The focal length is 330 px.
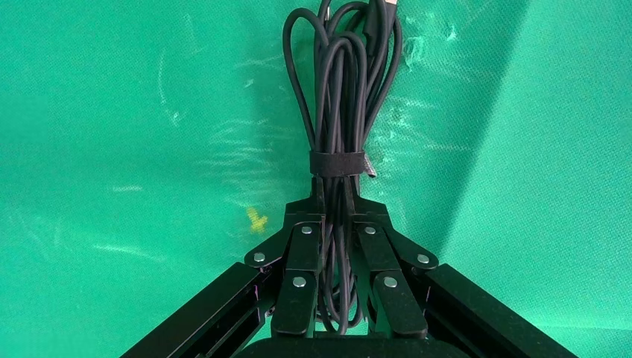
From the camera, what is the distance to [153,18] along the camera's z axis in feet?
0.577

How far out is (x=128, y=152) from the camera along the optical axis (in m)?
0.194

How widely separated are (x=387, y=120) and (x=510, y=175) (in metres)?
0.073

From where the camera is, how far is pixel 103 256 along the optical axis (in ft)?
0.694

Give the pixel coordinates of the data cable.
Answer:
[339,112]

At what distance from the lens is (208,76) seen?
17.9cm

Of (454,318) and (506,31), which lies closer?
(454,318)

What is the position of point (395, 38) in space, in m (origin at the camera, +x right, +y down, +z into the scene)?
(0.038, -0.070, 0.156)

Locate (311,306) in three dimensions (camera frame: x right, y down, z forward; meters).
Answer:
(-0.001, 0.033, 0.086)

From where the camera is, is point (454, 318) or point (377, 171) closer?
point (454, 318)

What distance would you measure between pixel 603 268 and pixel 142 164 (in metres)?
0.271

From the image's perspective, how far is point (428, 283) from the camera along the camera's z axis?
101 mm

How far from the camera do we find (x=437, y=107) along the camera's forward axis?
17.0cm

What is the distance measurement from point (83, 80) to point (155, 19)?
5.7cm

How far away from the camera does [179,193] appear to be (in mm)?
196

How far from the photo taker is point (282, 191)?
0.189m
